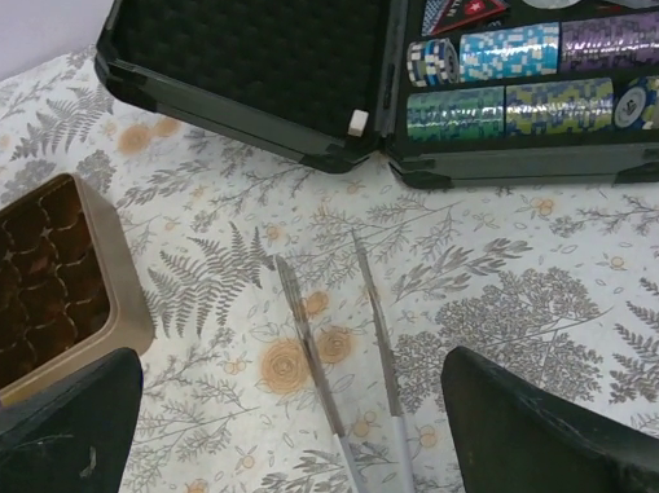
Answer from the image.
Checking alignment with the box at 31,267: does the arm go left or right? left
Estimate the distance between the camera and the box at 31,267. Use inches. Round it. 20
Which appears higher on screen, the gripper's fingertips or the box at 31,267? the box at 31,267
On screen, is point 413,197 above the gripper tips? yes
